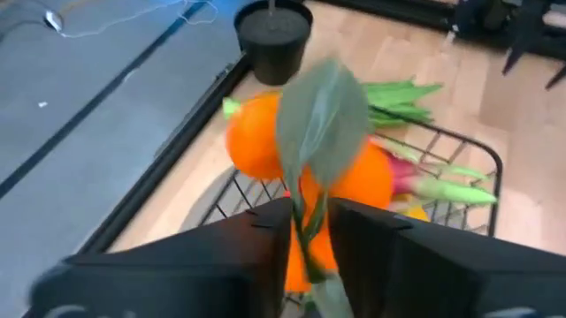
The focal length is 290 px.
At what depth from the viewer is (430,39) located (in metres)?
0.596

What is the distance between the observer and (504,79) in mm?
527

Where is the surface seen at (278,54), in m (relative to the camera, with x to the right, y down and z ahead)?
(-0.012, -0.170, 0.452)

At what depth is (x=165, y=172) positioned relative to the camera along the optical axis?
0.453 m

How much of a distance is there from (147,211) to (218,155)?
0.135 meters

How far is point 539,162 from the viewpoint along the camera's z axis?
0.441 metres

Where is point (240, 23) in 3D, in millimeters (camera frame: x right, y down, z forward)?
(-78, -237, 488)

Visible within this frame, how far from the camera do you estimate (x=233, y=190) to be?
42.5 centimetres

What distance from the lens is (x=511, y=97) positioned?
0.500 m

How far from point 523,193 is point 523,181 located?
0.021 m

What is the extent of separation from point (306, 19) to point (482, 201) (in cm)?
39.5

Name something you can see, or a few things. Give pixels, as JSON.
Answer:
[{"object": "leafy small oranges", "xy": [305, 163]}]

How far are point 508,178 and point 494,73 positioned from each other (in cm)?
22.9

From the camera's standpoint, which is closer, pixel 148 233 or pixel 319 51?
pixel 148 233

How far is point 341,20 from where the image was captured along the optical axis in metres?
0.648

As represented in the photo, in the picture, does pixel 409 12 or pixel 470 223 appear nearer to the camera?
pixel 470 223

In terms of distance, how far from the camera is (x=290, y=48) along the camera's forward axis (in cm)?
44.8

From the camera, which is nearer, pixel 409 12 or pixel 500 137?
pixel 500 137
